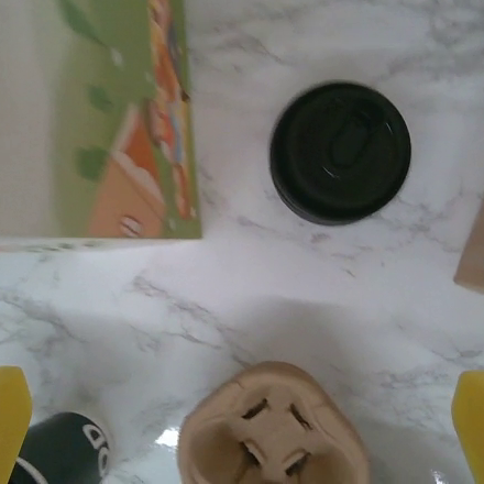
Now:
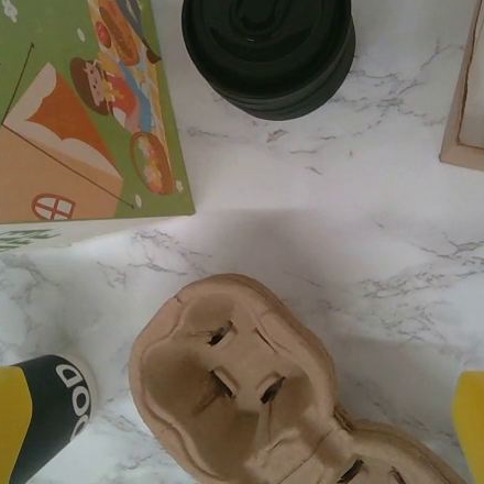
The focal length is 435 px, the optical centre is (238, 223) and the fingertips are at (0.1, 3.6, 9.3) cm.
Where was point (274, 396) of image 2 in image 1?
[301, 471]
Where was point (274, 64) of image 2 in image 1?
[349, 198]
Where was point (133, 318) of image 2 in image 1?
[162, 384]
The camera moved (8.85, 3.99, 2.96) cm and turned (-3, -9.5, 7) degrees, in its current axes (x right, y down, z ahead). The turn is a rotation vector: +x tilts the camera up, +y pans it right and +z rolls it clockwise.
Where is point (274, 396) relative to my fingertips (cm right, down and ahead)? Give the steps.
In image 1: (301, 471)
Lens distortion: small
With the camera's turn undone = (301, 471) rotated by (3, 9.5, -7) degrees = (404, 438)
Parallax in x = 404 - 274 = 130 px
Pixels from centre = 404 - 238 = 166 px
Depth = (focal length * move right - pixels from centre * move ahead) / parallax = (435 * 8.85 - 166 * 2.96) / 130 = (3849.75 - 491.36) / 130 = 3358.39 / 130 = 25.8 cm
Right of the camera = (x - centre x) * depth / focal length = (274 - 238) * 25.8 / 435 = 2.1 cm
Down from the camera = (y - centre y) * depth / focal length = (396 - 223) * 25.8 / 435 = 10.3 cm
From the fingertips = (right, down, depth) - fingertips = (2.1, 10.3, 25.8) - (0.1, 3.6, 9.3) = (2.0, 6.7, 16.5) cm
If I closed now, would that point be between the fingertips? no
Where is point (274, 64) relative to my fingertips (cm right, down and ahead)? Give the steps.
In image 1: (349, 198)
Lens distortion: small
With the camera's turn undone = (349, 198) rotated by (3, 9.5, -7) degrees = (425, 154)
Parallax in x = 425 - 274 = 151 px
Pixels from centre = 425 - 238 = 187 px
Depth = (focal length * move right - pixels from centre * move ahead) / parallax = (435 * 8.85 - 187 * 2.96) / 151 = (3849.75 - 553.52) / 151 = 3296.23 / 151 = 21.8 cm
Right of the camera = (x - centre x) * depth / focal length = (274 - 238) * 21.8 / 435 = 1.8 cm
Down from the camera = (y - centre y) * depth / focal length = (64 - 223) * 21.8 / 435 = -8.0 cm
From the fingertips = (right, down, depth) - fingertips = (1.8, -8.0, 21.8) - (0.1, 3.6, 9.3) = (1.7, -11.6, 12.5) cm
If I closed now, would that point be between the fingertips? no
